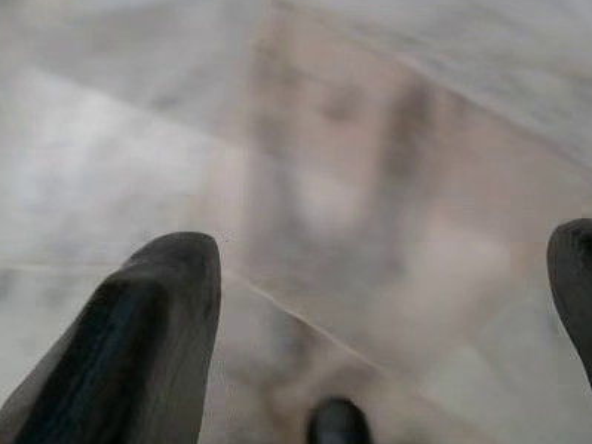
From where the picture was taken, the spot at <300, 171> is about 27.6 inches away.
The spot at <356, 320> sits 26.3 inches from the camera.
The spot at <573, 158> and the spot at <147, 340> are 27.5 inches apart.
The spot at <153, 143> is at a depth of 29.7 inches.
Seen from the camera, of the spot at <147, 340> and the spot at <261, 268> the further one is the spot at <261, 268>.
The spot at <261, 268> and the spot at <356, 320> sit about 4.9 inches from each other.
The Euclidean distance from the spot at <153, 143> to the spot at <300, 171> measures 7.7 inches.
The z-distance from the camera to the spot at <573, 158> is 26.5 inches.
